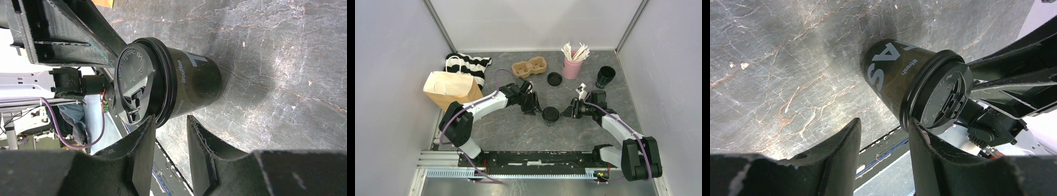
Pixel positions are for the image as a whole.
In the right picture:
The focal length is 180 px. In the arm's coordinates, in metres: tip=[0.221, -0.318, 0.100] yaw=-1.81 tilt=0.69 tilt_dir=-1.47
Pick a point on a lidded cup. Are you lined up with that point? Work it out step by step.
Lidded cup: pixel (894, 77)
Going straight down, the gripper lands at: (836, 76)
Offset right in the image ~ 0.030 m
Offset up in the image ~ 0.021 m
Image right, in the arm's axes = (cos(yaw), sin(yaw)) = (cos(-1.81), sin(-1.81)) = (-0.237, -0.972)
Image up, in the arm's axes = (-sin(yaw), cos(yaw)) = (0.972, -0.237)
Move = offset right * image right + offset up * image up = 0.030 * (-0.237, -0.972) + 0.021 * (0.972, -0.237) = (0.013, -0.034) m
New position = tip + move = (0.221, -0.318) + (0.013, -0.034) = (0.234, -0.352) m
Length of the move = sqrt(0.013**2 + (-0.034)**2) = 0.036 m
Lined up (within 0.02 m)? 0.036 >= 0.02, so no
